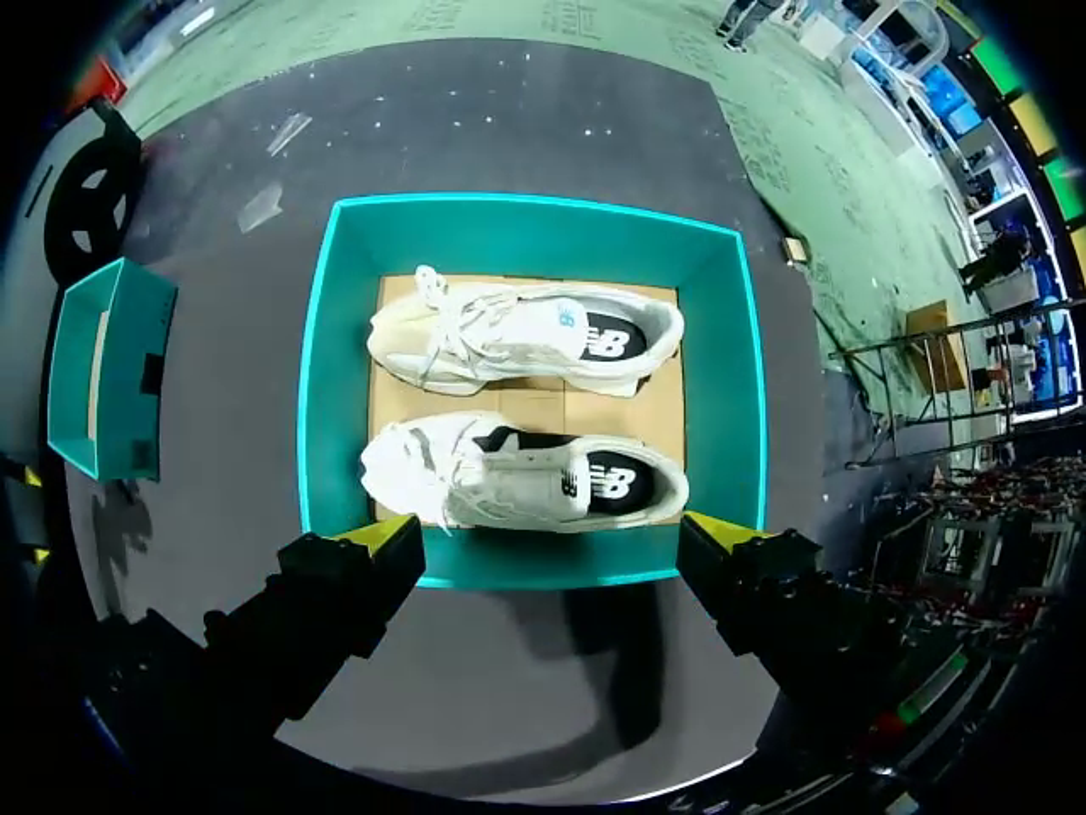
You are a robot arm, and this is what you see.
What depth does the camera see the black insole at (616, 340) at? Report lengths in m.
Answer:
0.347 meters
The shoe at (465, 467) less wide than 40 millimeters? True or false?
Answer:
False
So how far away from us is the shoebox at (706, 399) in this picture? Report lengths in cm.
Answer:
35.3 centimeters
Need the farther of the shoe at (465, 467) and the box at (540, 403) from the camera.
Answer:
The box
